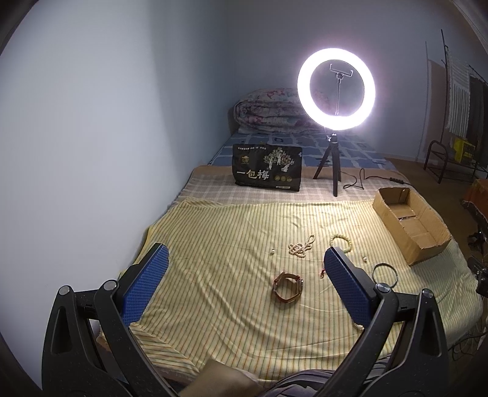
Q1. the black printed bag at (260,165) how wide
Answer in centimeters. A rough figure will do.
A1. 14 centimetres

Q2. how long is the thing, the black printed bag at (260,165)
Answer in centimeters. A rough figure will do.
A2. 23 centimetres

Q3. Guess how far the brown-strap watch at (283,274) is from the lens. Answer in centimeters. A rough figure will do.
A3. 34 centimetres

